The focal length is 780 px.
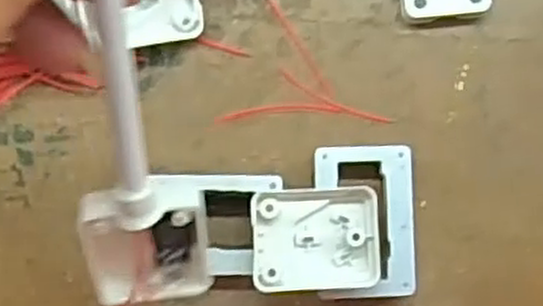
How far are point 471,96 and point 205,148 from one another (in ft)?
0.382

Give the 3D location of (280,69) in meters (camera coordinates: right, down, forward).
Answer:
(0.004, -0.036, 0.334)

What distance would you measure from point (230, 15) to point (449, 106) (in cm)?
10.2

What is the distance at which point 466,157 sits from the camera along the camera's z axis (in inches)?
13.00

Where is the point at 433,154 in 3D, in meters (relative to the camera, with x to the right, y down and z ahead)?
(0.069, 0.001, 0.330)

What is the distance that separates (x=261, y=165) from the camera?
33.4cm

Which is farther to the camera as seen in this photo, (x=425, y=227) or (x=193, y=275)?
(x=425, y=227)

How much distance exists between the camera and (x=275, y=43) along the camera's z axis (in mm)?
334

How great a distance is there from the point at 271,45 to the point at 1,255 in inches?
5.50

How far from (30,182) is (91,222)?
0.323 ft

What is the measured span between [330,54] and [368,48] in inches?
0.65

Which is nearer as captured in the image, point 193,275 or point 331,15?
point 193,275

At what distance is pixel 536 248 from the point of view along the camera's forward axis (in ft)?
1.073

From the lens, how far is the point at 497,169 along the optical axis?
13.03 inches

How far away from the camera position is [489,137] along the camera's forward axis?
33.2 cm

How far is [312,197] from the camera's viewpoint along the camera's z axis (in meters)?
0.309

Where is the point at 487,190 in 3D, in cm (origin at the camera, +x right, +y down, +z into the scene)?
(9.3, 1.6, 32.9)

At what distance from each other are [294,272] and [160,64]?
0.345ft

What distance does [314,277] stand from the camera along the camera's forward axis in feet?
1.008

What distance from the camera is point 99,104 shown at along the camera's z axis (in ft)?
1.097
